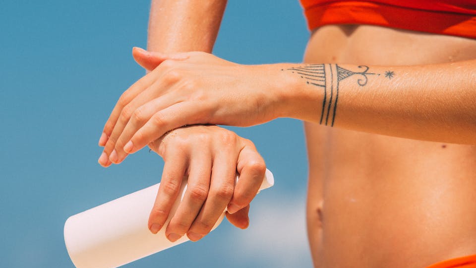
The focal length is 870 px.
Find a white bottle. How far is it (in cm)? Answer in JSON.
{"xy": [122, 231], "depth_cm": 73.5}
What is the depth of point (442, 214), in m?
0.81
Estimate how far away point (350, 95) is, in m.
0.75
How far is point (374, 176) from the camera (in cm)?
86.7
